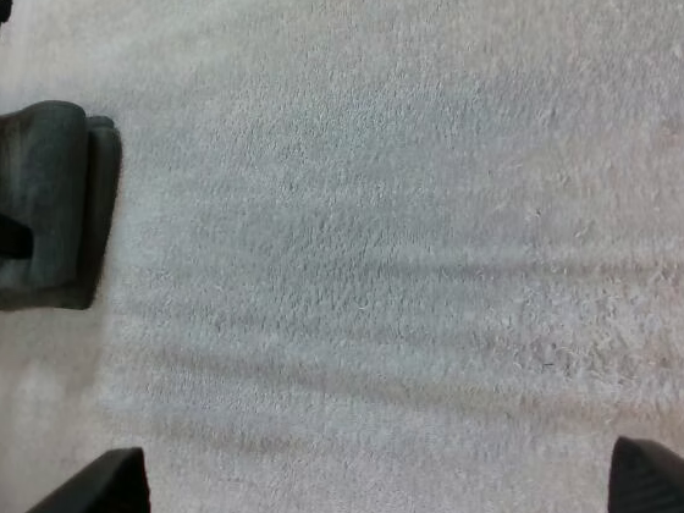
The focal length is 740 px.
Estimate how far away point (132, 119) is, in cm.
59.6
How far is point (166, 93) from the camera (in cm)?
57.8
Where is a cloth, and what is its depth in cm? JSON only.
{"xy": [49, 163], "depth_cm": 57.1}
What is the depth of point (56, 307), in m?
0.592
